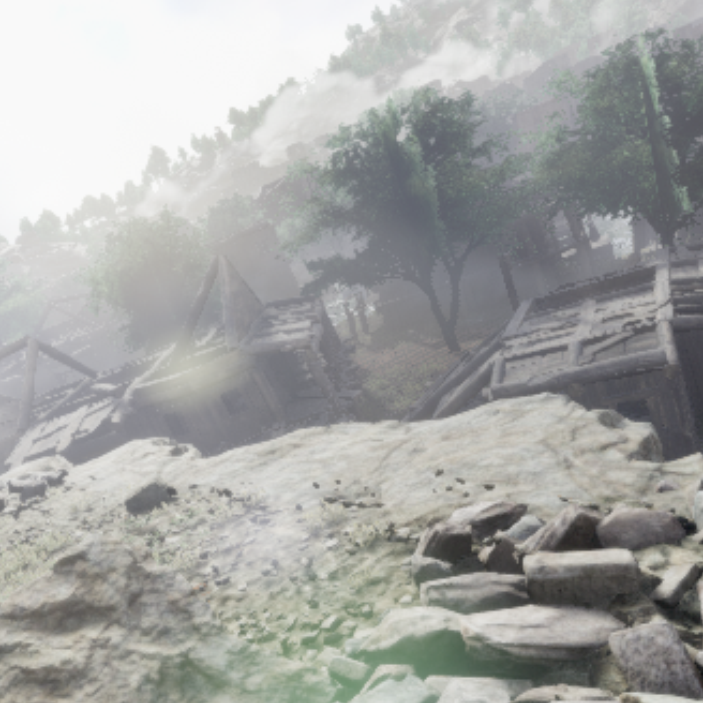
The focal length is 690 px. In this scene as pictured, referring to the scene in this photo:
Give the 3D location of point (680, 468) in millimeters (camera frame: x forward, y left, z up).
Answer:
(6581, -2798, -1077)

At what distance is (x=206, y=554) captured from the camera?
307 inches

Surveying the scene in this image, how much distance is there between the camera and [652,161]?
32896 millimetres

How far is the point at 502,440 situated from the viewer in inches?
328

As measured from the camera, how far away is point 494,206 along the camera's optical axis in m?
37.5

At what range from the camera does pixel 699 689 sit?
3798mm

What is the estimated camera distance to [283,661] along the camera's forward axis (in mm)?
4539

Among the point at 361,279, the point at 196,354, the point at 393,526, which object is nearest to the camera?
the point at 393,526

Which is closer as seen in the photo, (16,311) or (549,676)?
(549,676)

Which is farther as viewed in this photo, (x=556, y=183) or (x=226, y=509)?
(x=556, y=183)

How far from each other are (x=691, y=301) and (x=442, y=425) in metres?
16.4

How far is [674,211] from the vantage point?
98.2 feet

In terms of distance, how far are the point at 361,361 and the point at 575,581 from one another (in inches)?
1479

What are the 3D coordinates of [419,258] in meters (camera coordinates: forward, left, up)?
(37.08, -3.07, 4.50)

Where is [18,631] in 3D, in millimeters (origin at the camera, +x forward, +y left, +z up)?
(4986, 2714, -2282)

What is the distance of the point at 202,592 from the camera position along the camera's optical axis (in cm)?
692

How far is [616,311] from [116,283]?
26447 mm

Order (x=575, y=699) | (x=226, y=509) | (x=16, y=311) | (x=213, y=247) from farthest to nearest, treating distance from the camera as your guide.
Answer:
1. (x=16, y=311)
2. (x=213, y=247)
3. (x=226, y=509)
4. (x=575, y=699)

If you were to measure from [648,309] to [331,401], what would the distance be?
9.90 metres

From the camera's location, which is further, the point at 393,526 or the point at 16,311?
the point at 16,311

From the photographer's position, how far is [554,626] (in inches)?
172

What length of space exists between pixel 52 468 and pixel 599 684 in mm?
15390

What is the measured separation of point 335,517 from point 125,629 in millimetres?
3250
